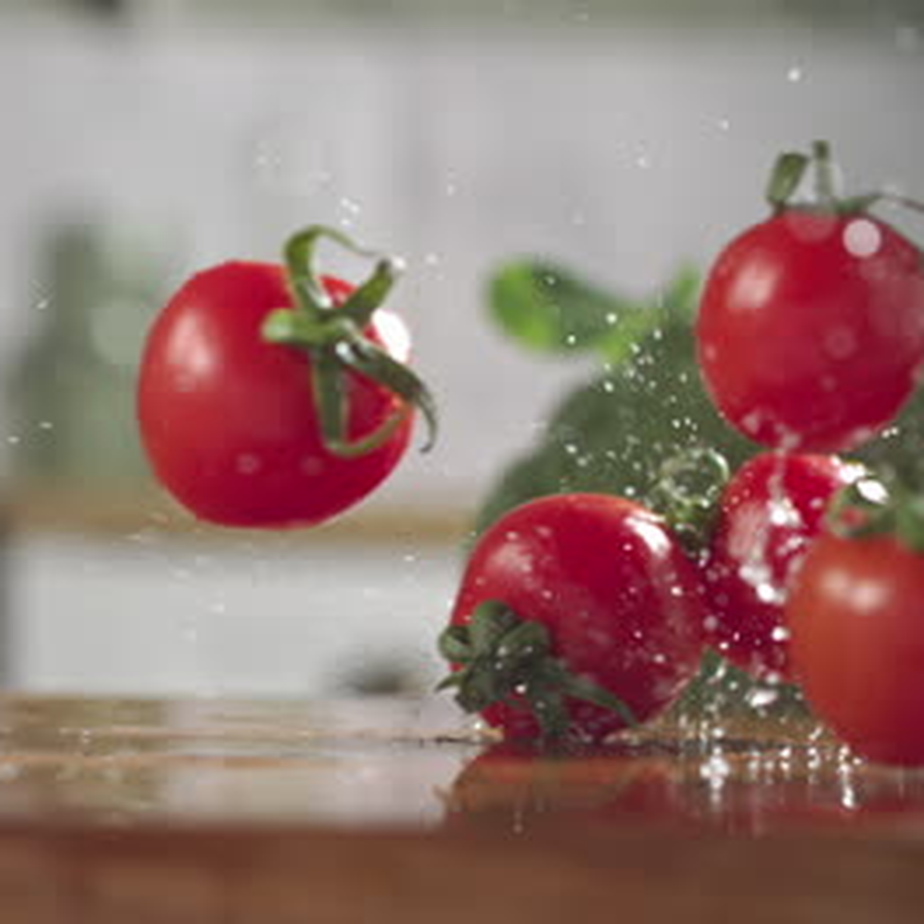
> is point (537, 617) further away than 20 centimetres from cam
yes
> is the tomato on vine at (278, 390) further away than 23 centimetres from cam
yes
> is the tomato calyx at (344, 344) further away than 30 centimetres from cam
yes
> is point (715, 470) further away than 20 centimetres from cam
yes
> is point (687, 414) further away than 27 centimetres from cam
yes
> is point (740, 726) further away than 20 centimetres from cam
yes
